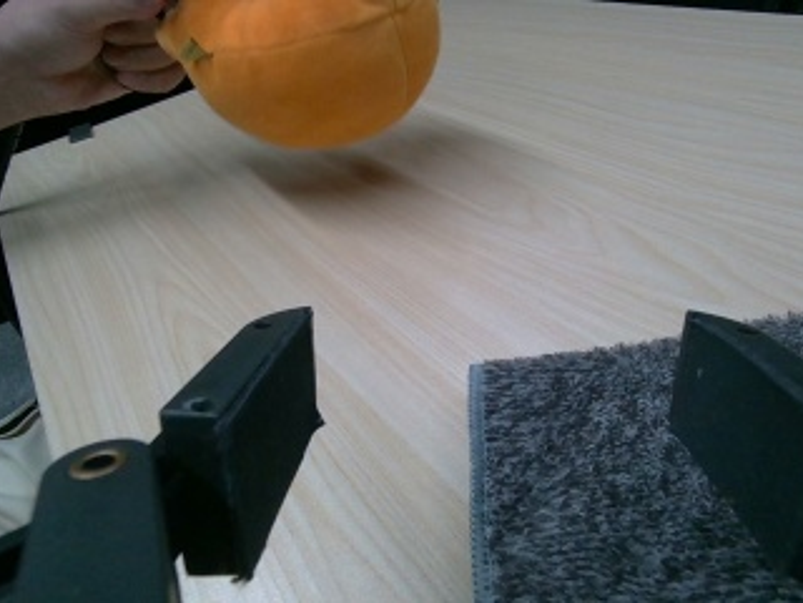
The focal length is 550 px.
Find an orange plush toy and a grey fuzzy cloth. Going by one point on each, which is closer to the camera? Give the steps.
Orange plush toy: at (309, 69), depth ≈ 27.0 cm
Grey fuzzy cloth: at (603, 521), depth ≈ 14.2 cm
Depths: 14.2 < 27.0
Closer: grey fuzzy cloth
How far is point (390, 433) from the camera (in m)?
0.20
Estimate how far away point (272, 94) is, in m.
0.28
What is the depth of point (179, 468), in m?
0.07
